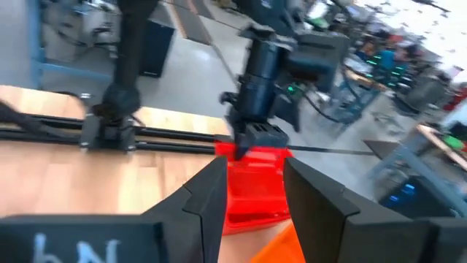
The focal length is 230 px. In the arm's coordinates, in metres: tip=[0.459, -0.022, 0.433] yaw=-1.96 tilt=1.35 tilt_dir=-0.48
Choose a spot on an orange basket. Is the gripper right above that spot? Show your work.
Orange basket: at (281, 251)
Going straight down, the gripper lands: below the picture
Gap right in the picture ≈ 0.200 m
Gap up in the picture ≈ 0.139 m
Picture right, in the arm's axes = (cos(yaw), sin(yaw)) = (cos(-1.96), sin(-1.96)) = (-0.379, -0.925)
Picture up, in the arm's axes = (-sin(yaw), cos(yaw)) = (0.925, -0.379)
Move = gap right × picture right + gap up × picture up = 0.200 × (-0.379, -0.925) + 0.139 × (0.925, -0.379) = (0.053, -0.238) m
New position = tip + move = (0.459, -0.022) + (0.053, -0.238) = (0.512, -0.260) m
Length of the move = √(0.053² + (-0.238)²) = 0.244 m
Lined up (within 0.02 m)? 0.244 ≥ 0.02, so no
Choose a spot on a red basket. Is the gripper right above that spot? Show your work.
Red basket: at (257, 167)
Going straight down, the gripper lands: below the picture
Gap right in the picture ≈ 0.131 m
Gap up in the picture ≈ 0.261 m
Picture right, in the arm's axes = (cos(yaw), sin(yaw)) = (cos(-1.96), sin(-1.96)) = (-0.379, -0.925)
Picture up, in the arm's axes = (-sin(yaw), cos(yaw)) = (0.925, -0.379)
Move = gap right × picture right + gap up × picture up = 0.131 × (-0.379, -0.925) + 0.261 × (0.925, -0.379) = (0.192, -0.220) m
New position = tip + move = (0.459, -0.022) + (0.192, -0.220) = (0.651, -0.242) m
Length of the move = √(0.192² + (-0.220)²) = 0.292 m
Lined up (within 0.02 m)? 0.292 ≥ 0.02, so no
